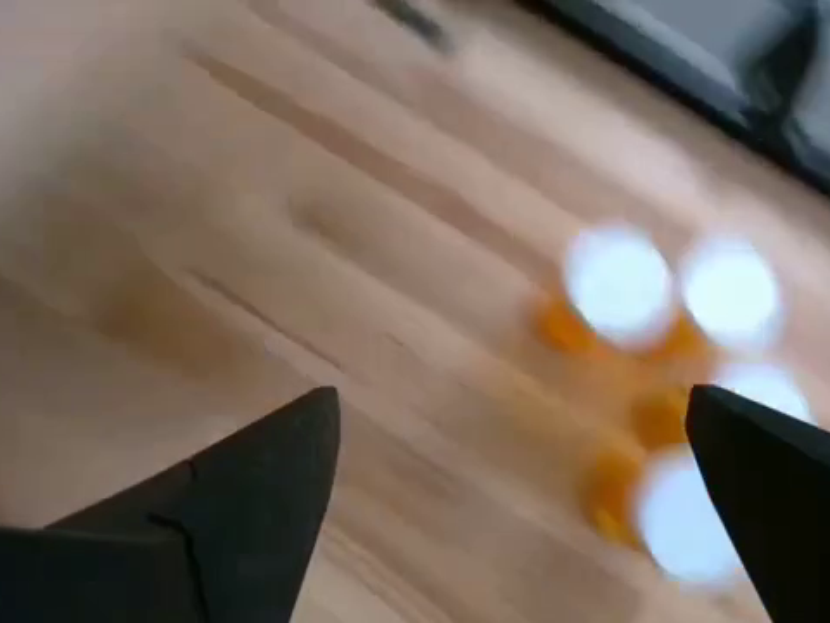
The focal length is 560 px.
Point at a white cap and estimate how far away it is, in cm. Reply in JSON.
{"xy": [618, 277], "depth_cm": 22.4}
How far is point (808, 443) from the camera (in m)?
0.08
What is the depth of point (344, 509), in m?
0.25
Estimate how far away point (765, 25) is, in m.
0.36
